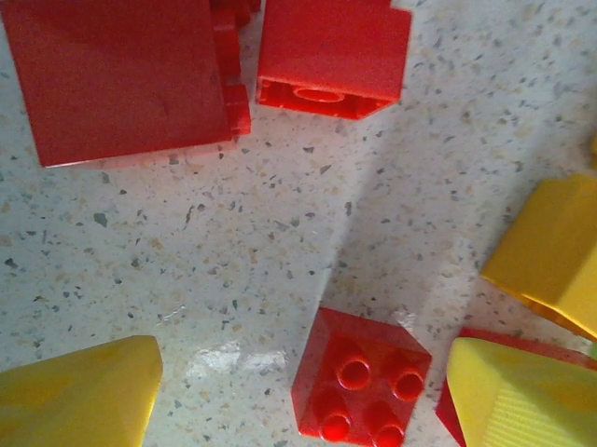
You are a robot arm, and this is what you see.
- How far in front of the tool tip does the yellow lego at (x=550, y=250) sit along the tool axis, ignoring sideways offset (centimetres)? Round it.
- Estimated 2 centimetres.
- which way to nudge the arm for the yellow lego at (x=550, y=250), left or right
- Right for the yellow lego at (x=550, y=250).
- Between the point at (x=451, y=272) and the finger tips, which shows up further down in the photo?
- In the photo, the finger tips appear further down.
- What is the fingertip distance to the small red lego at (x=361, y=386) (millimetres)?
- 18 millimetres away.
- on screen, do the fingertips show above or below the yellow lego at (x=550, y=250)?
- The fingertips appear below the yellow lego at (x=550, y=250) in the frame.
